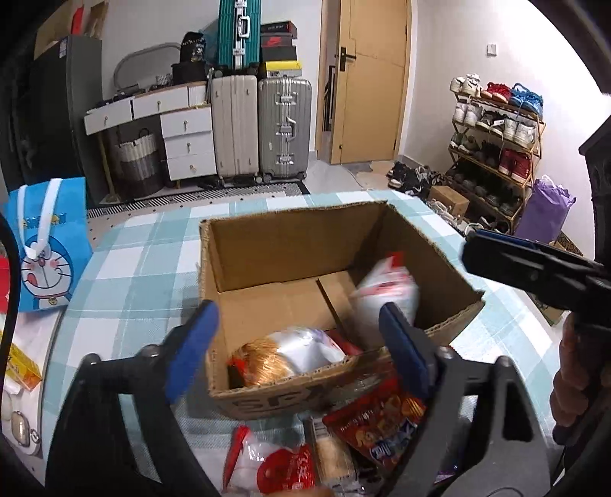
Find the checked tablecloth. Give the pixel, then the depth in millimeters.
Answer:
[146,275], 367 millimeters

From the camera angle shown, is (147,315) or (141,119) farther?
(141,119)

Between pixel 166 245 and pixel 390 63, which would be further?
pixel 390 63

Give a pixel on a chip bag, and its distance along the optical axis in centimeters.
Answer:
(378,420), 14.8 centimeters

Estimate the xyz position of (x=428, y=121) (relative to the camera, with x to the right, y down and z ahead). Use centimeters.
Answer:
(154.1, -139.5, 221.9)

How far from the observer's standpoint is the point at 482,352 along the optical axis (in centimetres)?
25.2

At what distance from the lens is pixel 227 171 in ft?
6.71

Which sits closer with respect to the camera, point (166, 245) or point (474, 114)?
point (166, 245)

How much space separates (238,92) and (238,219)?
6.057ft

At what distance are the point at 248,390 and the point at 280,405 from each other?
0.06m

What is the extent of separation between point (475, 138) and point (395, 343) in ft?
7.66

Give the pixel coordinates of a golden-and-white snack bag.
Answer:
[290, 353]

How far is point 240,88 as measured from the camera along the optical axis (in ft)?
5.26

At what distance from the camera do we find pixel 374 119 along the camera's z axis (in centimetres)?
248.3

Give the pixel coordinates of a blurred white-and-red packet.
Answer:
(385, 291)

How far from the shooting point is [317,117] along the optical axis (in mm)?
2422

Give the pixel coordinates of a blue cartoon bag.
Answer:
[46,245]

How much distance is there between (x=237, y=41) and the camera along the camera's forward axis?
4.515 feet

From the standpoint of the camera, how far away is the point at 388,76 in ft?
7.10

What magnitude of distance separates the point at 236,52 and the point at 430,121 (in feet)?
7.24

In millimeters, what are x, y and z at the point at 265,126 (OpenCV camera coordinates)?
(-291, -990, 1885)

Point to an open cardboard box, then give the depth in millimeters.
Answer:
(298, 245), 322 millimeters

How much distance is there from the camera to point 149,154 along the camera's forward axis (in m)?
1.77
